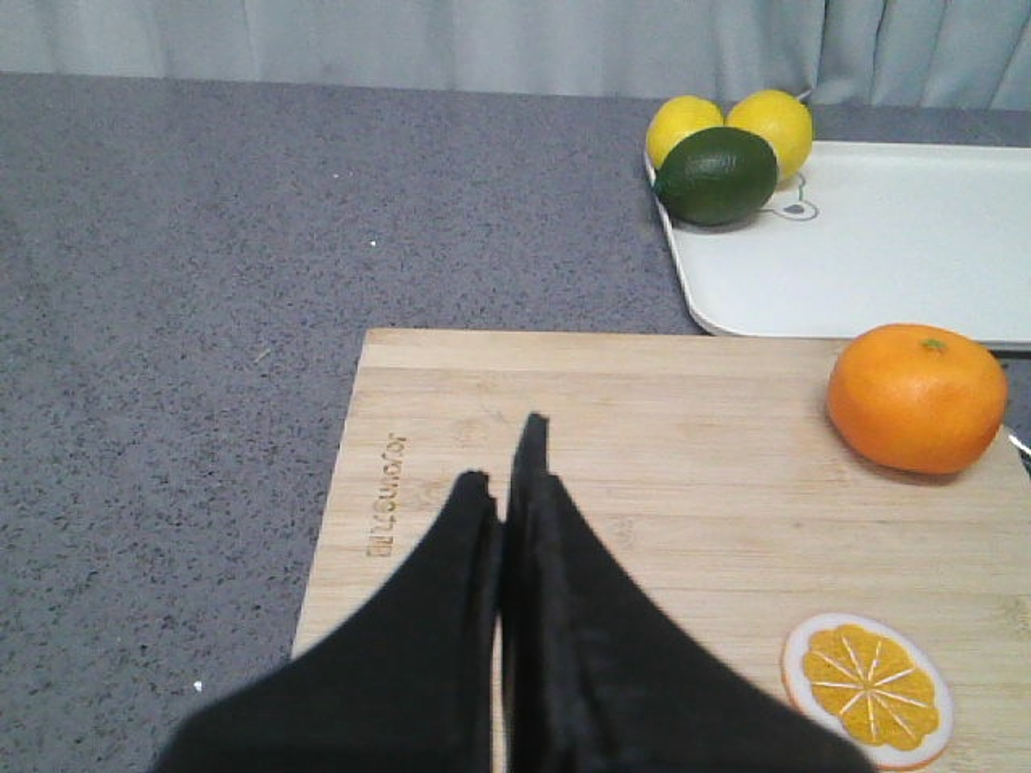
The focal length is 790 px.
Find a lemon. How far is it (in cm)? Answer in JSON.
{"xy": [770, 113], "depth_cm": 58.2}
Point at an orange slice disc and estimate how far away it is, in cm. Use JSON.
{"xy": [857, 677], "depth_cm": 28.7}
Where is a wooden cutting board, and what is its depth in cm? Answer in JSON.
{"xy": [699, 458], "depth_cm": 37.3}
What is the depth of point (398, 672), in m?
0.066
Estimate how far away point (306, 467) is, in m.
0.379
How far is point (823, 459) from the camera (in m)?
0.377
